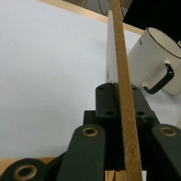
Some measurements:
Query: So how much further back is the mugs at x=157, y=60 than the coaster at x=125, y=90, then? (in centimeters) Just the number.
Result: 25.6
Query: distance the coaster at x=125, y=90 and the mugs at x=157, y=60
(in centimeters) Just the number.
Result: 28.1
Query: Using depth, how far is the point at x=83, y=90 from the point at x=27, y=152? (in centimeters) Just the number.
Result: 13.2
